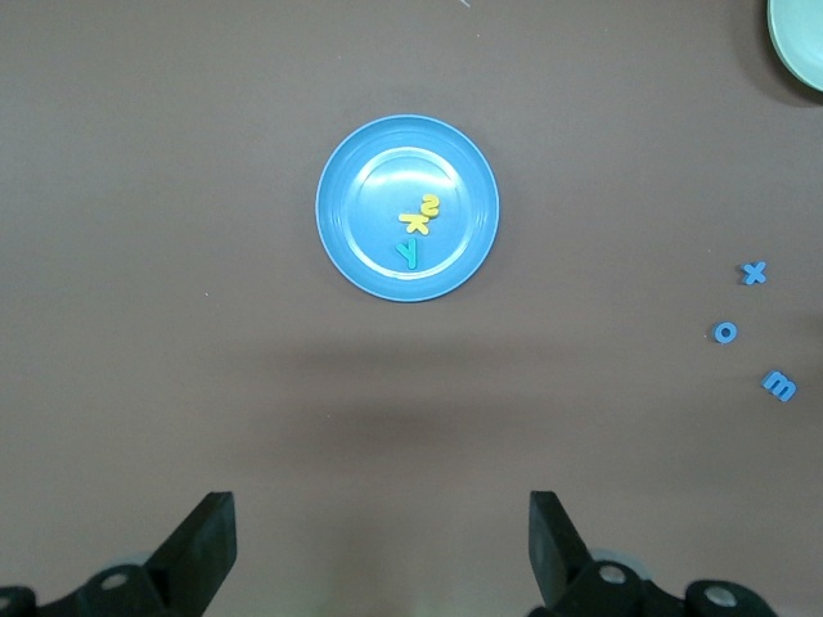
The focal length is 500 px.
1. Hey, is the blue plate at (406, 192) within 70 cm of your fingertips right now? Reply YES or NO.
YES.
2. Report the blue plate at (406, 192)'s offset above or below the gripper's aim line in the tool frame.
Up by 16.2 cm.
